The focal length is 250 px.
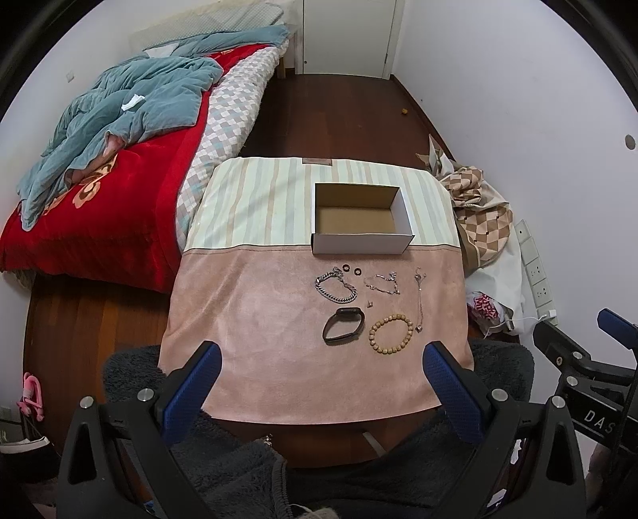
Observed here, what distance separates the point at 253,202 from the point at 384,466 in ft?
1.84

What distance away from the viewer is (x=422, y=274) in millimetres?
449

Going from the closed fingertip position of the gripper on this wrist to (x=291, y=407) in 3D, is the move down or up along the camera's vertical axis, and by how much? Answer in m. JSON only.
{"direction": "down", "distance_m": 0.181}

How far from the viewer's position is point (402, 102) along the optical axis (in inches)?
63.23

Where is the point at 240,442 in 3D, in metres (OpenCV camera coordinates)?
(-0.126, 0.269, 0.301)

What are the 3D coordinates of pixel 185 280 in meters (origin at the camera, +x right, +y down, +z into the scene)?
(-0.262, 0.018, 0.420)

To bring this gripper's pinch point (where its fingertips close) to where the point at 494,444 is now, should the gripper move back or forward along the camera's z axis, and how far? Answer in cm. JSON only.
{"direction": "back", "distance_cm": 8.8}

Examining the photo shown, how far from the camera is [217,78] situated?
0.70 m

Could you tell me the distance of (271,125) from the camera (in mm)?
1345

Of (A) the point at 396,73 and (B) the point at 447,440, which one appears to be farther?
(A) the point at 396,73

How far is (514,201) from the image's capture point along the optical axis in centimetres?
76.5

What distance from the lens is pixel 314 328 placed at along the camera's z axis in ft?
1.31

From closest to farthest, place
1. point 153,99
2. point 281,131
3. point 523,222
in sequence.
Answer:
point 153,99, point 523,222, point 281,131

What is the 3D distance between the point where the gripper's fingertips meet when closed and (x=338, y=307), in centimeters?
28.9

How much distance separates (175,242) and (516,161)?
1233mm

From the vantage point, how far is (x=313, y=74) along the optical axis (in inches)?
70.63

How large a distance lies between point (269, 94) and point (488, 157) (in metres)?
1.64

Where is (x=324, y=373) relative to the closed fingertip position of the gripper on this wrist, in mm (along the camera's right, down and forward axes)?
(6, 130, 237)

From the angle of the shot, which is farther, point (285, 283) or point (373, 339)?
point (285, 283)

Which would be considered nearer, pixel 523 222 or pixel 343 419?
pixel 343 419

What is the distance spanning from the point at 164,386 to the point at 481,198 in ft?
3.46

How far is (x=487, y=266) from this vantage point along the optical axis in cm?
77.5

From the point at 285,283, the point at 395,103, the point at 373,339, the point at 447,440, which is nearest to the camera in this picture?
the point at 447,440

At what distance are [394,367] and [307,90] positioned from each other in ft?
6.78

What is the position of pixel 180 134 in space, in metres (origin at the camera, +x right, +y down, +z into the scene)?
(-0.414, -0.402, 0.550)

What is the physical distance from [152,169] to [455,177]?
102.0 centimetres

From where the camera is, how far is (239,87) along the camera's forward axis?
2.401ft
